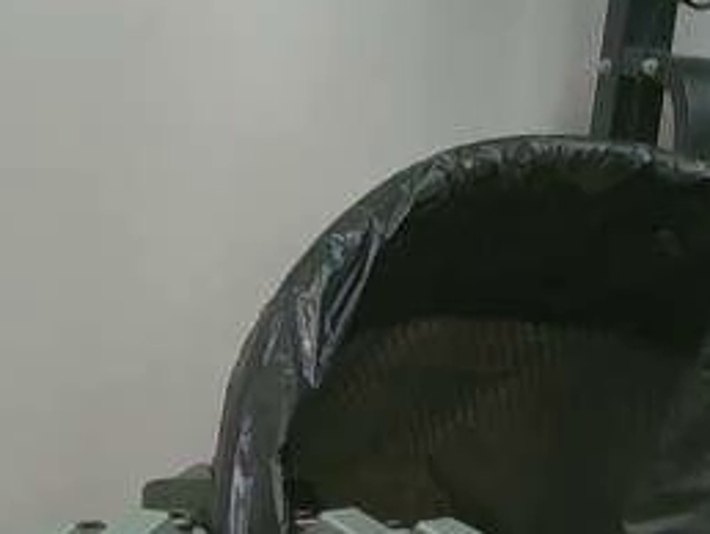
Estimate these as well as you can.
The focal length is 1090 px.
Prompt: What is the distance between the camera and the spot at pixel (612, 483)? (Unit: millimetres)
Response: Maybe 302 mm.

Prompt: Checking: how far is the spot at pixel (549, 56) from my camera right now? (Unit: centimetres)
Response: I'd estimate 103 cm.

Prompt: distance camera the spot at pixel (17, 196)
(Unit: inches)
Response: I'd say 38 in.

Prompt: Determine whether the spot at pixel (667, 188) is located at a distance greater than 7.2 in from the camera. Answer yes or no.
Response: Yes

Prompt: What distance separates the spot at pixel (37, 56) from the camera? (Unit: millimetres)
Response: Somewhere near 955 mm.

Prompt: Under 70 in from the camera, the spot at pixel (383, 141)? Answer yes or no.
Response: Yes

